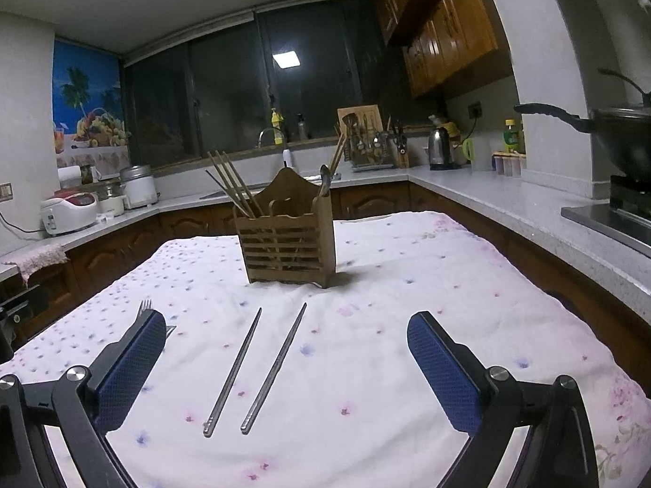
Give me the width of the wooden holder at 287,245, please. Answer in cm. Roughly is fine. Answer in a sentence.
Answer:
The real width of the wooden holder at 287,245 is roughly 16 cm.
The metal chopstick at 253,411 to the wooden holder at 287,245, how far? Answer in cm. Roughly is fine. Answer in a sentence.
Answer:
The metal chopstick at 253,411 and the wooden holder at 287,245 are 27 cm apart.
